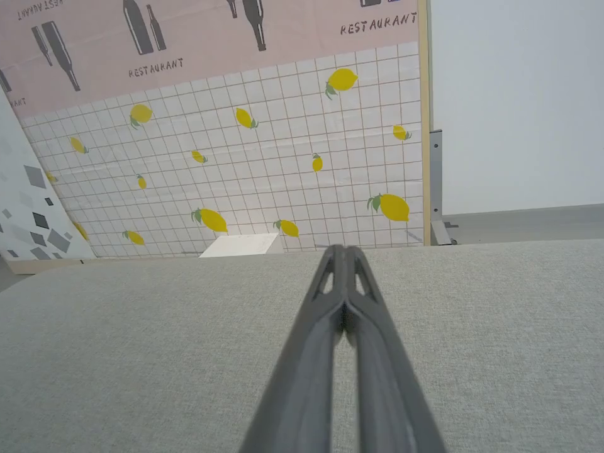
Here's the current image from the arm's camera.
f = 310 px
| more distant of pixel 591,297 / pixel 357,62 | pixel 357,62 |
| pixel 197,53 range from camera | 82.3 centimeters |
| distance pixel 591,297 to pixel 5,100 | 153.6 centimeters |
| lens-to-pixel 5,100 distance | 105.3 centimeters |
| camera range to pixel 35,404 | 28.7 centimeters |
| distance between pixel 401,199 and pixel 35,404 | 80.6 centimeters |
